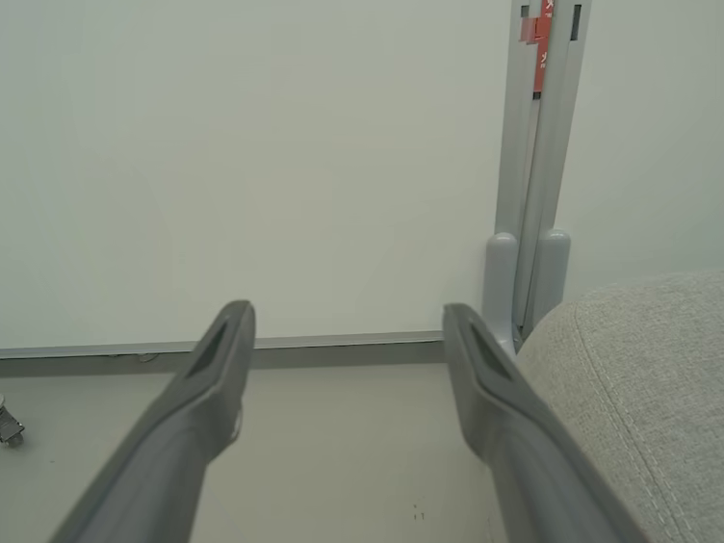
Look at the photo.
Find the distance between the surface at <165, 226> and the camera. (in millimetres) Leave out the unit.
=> 630
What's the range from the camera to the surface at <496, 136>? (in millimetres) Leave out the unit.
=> 576
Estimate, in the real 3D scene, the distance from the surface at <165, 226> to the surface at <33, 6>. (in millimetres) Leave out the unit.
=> 288
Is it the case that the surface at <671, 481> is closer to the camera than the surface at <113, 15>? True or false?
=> True.
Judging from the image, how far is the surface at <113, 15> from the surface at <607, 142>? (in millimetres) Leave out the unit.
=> 586
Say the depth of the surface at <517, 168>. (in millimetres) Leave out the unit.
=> 597
